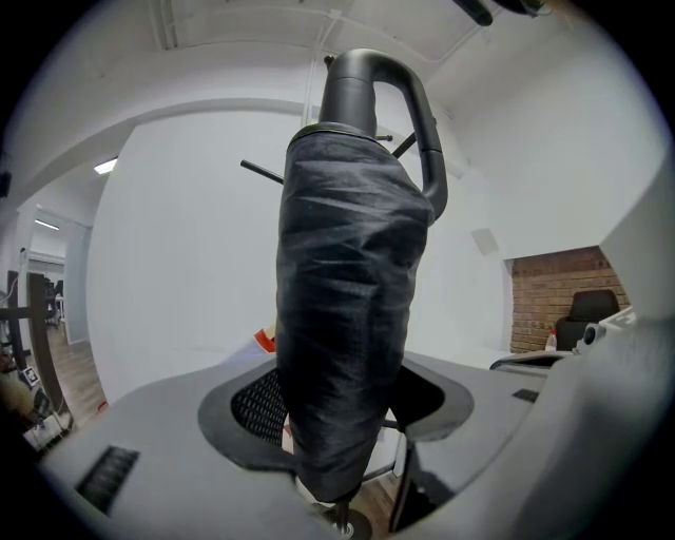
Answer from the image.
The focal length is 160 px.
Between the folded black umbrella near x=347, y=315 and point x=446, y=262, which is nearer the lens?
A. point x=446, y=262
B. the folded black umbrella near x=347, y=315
B.
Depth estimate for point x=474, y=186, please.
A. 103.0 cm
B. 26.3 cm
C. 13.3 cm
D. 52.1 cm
A.
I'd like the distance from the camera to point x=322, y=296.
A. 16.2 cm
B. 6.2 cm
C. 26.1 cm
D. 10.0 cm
B.
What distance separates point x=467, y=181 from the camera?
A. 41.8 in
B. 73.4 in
A.
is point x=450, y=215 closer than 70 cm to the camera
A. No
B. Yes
A.
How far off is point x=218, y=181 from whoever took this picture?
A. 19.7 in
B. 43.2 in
A.
